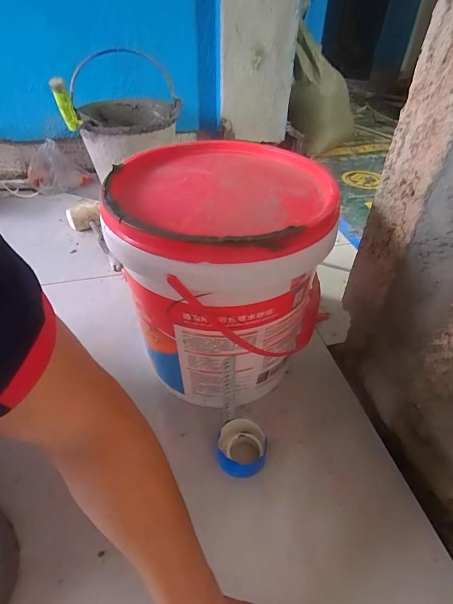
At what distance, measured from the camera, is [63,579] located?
423 millimetres

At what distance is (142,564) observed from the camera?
29.6 cm

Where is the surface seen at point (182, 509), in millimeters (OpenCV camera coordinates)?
(-41, 191, 315)

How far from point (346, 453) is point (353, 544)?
0.383ft

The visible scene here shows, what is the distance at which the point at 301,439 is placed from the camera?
55.1cm

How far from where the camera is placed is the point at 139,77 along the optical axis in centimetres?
101.0

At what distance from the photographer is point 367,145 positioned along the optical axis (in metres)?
1.523

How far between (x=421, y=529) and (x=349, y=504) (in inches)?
3.62

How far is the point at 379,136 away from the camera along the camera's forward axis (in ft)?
5.095

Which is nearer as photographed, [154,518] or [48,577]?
[154,518]

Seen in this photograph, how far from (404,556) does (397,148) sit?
518 millimetres

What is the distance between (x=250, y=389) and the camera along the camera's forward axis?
565 millimetres

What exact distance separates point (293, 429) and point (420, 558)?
0.722 ft

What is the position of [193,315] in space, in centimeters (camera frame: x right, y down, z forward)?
(-4.1, 1.7, 42.5)

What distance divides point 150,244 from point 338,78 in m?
1.196

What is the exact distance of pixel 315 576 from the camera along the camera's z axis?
432mm

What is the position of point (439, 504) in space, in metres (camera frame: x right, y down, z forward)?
(0.300, 0.286, 0.482)

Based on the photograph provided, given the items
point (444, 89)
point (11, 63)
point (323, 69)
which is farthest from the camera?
point (323, 69)

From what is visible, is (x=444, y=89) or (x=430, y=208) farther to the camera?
(x=430, y=208)

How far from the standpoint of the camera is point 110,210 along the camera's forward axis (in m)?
0.386

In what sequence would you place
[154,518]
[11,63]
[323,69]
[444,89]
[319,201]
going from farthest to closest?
1. [323,69]
2. [11,63]
3. [319,201]
4. [444,89]
5. [154,518]

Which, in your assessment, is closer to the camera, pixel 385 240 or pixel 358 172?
pixel 385 240
